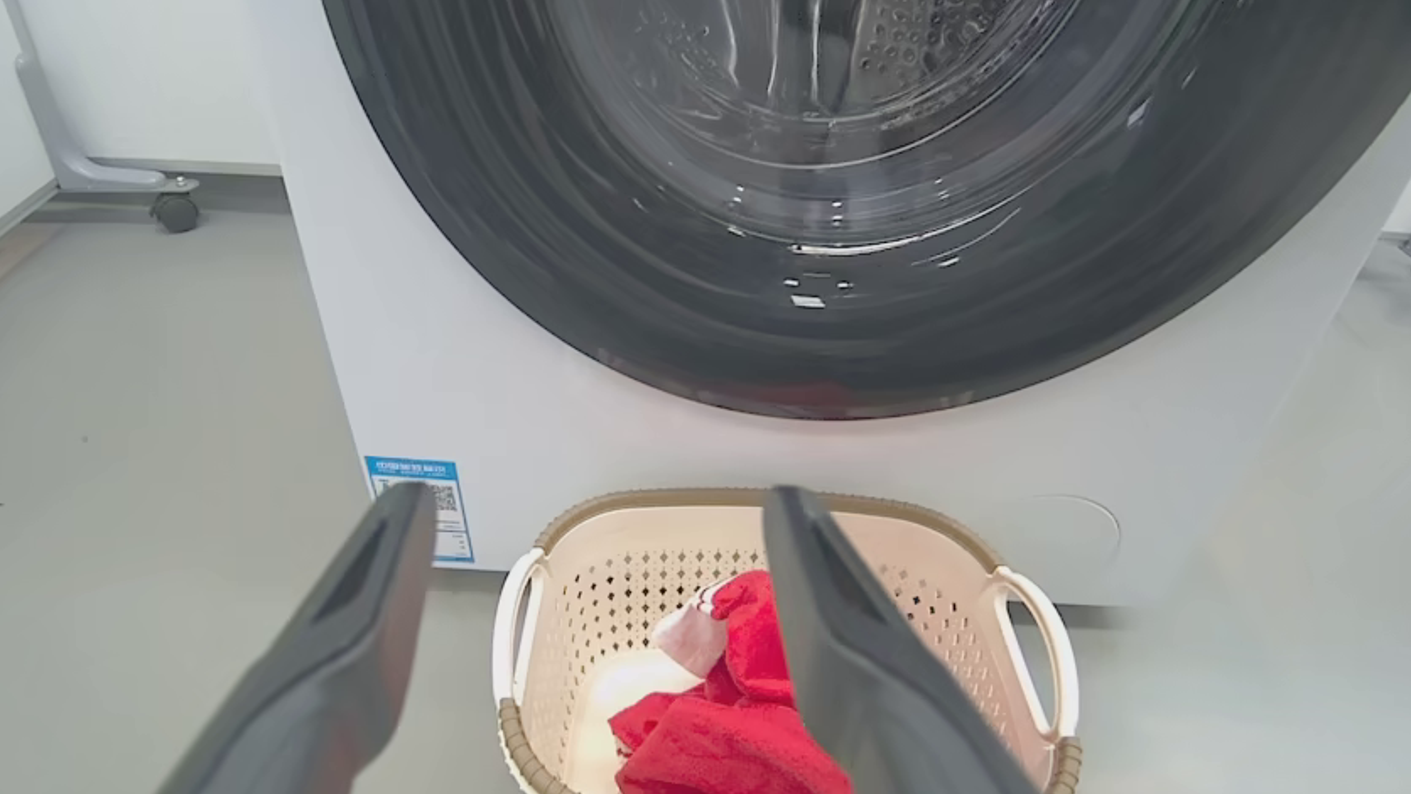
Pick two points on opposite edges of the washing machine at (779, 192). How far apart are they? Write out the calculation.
Physical span ≈ 55.4 cm
Edge pixels: (289, 192), (1396, 192)
Apparent span = 1396 - 289 = 1107 px
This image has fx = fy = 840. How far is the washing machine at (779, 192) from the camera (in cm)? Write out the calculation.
Depth = focal length × physical span / apparent span = 840 × 55.4 / 1107 = 42.0 cm
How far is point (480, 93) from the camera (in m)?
0.389
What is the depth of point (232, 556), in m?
0.661
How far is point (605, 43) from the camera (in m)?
0.413
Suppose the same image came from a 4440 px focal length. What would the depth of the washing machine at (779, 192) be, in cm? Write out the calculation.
Depth = focal length × physical span / apparent span = 4440 × 55.4 / 1107 = 222.2 cm
